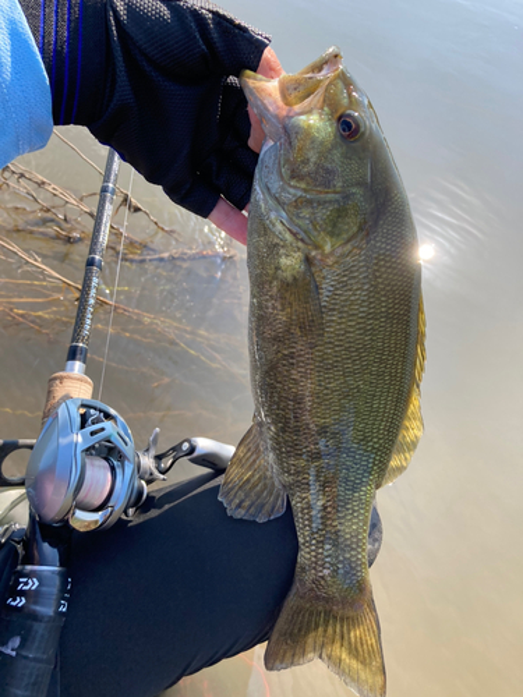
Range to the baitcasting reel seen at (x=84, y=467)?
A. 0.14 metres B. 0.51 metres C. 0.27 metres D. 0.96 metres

C

